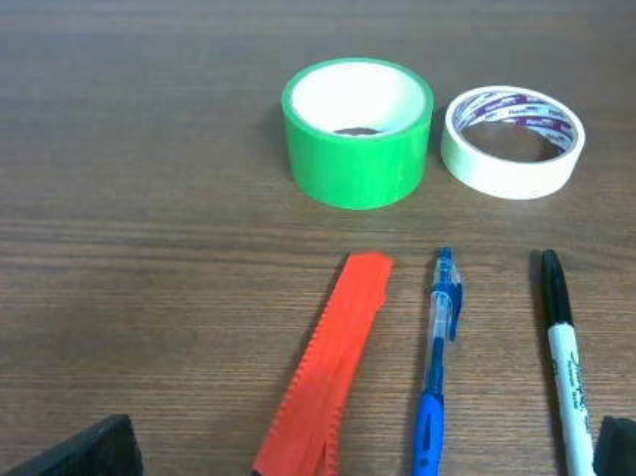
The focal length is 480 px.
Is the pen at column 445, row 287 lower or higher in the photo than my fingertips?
higher
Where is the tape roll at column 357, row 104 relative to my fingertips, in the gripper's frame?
left: 1.2 cm, up: 3.5 cm and forward: 27.3 cm
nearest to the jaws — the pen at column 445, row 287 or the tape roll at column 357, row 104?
pen
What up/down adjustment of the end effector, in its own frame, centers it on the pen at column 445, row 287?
down: 4.3 cm
